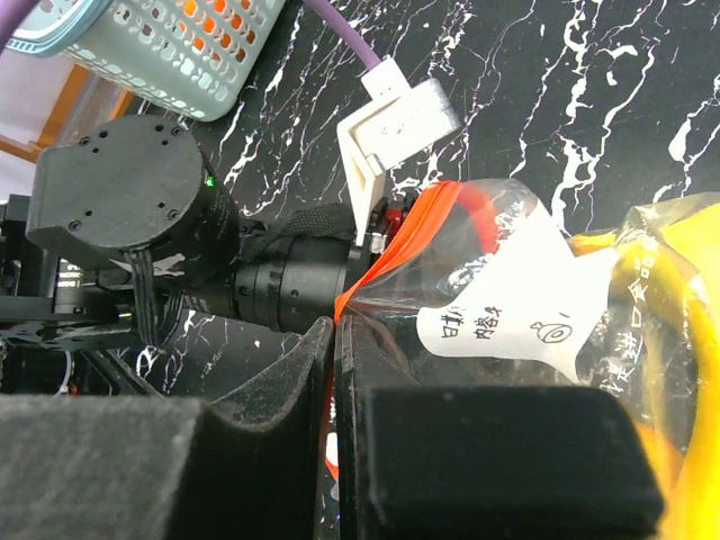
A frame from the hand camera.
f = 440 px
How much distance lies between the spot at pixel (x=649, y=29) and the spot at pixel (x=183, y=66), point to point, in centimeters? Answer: about 38.3 cm
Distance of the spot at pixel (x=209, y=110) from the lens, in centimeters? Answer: about 47.1 cm
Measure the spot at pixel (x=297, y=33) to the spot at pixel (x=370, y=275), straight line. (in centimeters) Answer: about 39.6 cm
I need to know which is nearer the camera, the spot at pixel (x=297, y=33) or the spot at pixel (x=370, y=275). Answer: the spot at pixel (x=370, y=275)
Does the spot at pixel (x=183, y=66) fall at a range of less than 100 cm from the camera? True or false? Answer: true
